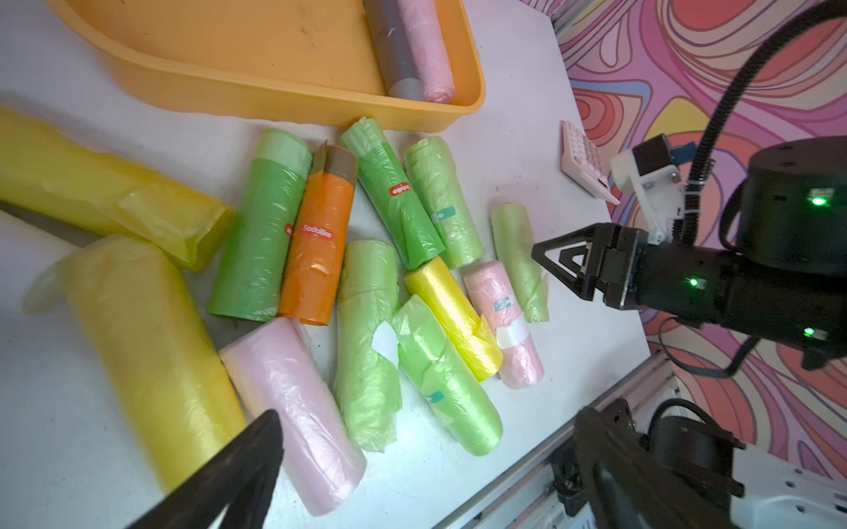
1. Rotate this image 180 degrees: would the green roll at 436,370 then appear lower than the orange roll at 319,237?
no
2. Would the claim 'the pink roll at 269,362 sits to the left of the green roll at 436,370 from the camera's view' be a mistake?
no
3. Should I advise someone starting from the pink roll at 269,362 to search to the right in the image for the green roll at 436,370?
yes
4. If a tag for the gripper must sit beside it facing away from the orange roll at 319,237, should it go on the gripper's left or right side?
right
